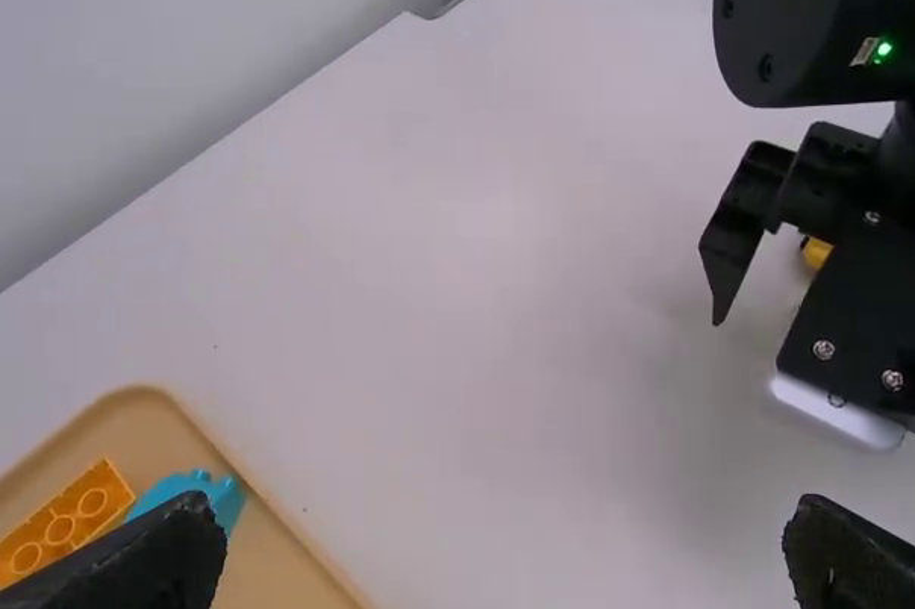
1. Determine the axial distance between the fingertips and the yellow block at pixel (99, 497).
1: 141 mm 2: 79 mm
1: 141 mm
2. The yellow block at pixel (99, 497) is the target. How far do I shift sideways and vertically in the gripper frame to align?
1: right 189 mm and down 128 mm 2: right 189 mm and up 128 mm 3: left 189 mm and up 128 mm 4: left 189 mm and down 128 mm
4: left 189 mm and down 128 mm
